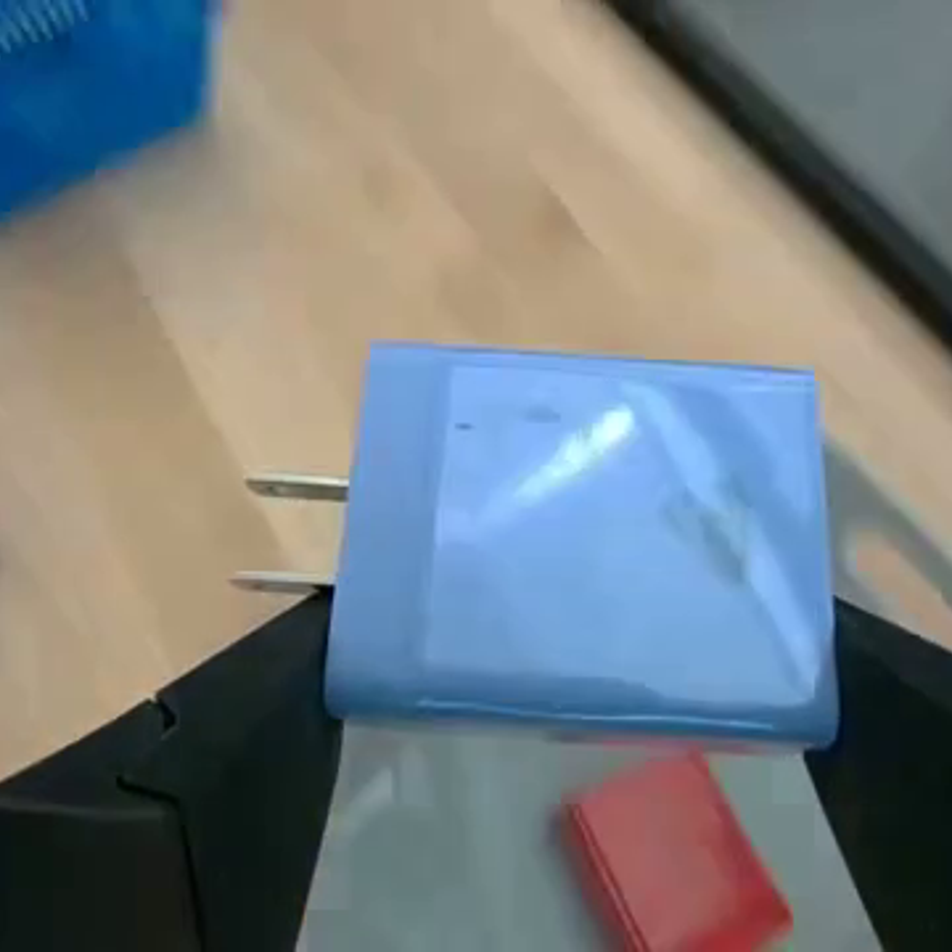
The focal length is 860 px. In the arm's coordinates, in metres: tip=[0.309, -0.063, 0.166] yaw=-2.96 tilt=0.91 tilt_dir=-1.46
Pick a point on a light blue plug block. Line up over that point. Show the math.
Light blue plug block: pixel (585, 577)
Where the gripper would land: (563, 626)
Error right in the picture ≈ -0.001 m
Error up in the picture ≈ -0.001 m
Picture right, in the arm's axes = (cos(yaw), sin(yaw)) = (cos(-2.96), sin(-2.96)) = (-0.984, -0.181)
Picture up, in the arm's axes = (-sin(yaw), cos(yaw)) = (0.181, -0.984)
Move = error right · picture right + error up · picture up = -0.001 · (-0.984, -0.181) + (-0.001) · (0.181, -0.984) = (0.001, 0.001) m
Target = tip + move = (0.309, -0.063) + (0.001, 0.001) = (0.310, -0.062) m
Length of the move = √(0.001² + 0.001²) = 0.001 m
Already lined up (within 0.02 m)? 0.001 < 0.02, so yes
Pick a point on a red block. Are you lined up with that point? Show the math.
Red block: pixel (683, 895)
Where the gripper would land: (563, 626)
Error right in the picture ≈ 0.057 m
Error up in the picture ≈ -0.016 m
Picture right, in the arm's axes = (cos(yaw), sin(yaw)) = (cos(-2.96), sin(-2.96)) = (-0.984, -0.181)
Picture up, in the arm's axes = (-sin(yaw), cos(yaw)) = (0.181, -0.984)
Move = error right · picture right + error up · picture up = 0.057 · (-0.984, -0.181) + (-0.016) · (0.181, -0.984) = (-0.059, 0.005) m
Target = tip + move = (0.309, -0.063) + (-0.059, 0.005) = (0.250, -0.058) m
Length of the move = √((-0.059)² + 0.005²) = 0.059 m
Lined up (within 0.02 m)? 0.059 ≥ 0.02, so no
